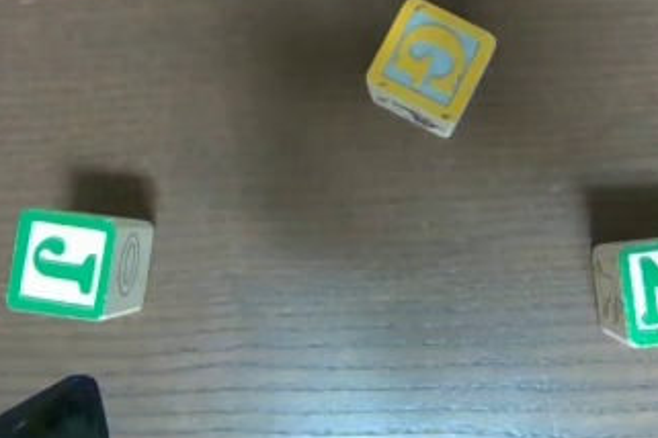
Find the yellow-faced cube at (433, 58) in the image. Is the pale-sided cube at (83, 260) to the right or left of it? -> left
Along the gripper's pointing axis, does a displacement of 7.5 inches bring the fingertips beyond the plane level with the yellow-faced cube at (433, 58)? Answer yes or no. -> Yes.
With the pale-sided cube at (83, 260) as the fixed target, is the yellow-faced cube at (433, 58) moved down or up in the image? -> down
